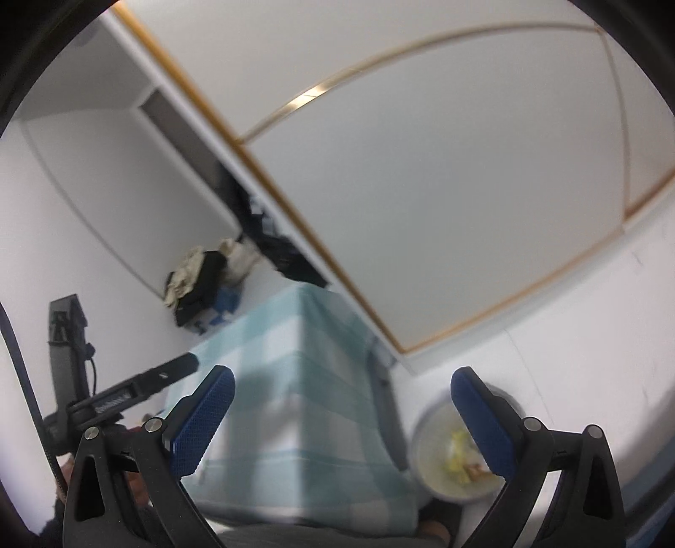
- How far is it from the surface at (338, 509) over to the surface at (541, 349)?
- The distance is about 50.8 cm.
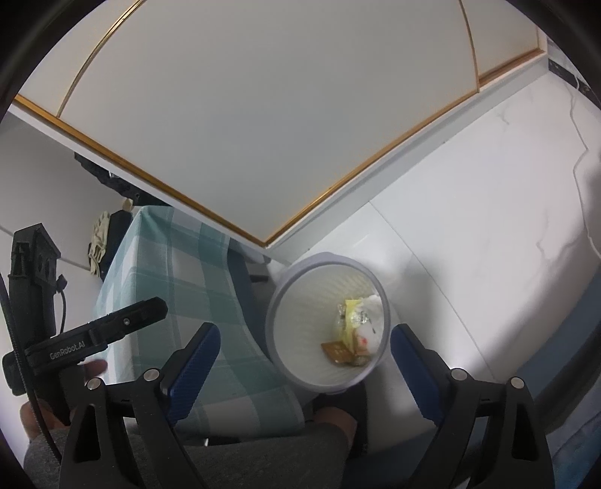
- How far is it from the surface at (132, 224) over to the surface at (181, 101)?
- The distance is about 25.4 cm.
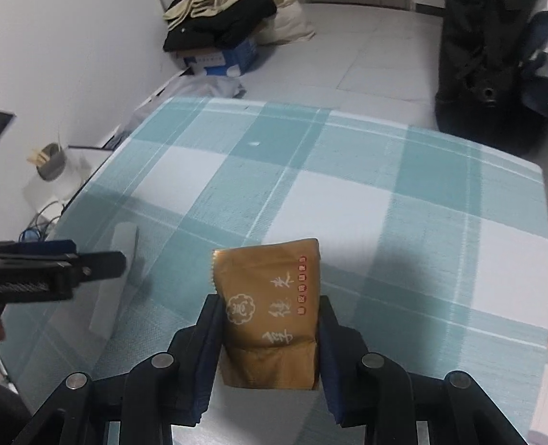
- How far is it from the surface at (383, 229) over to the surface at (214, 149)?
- The distance is about 16.5 cm.
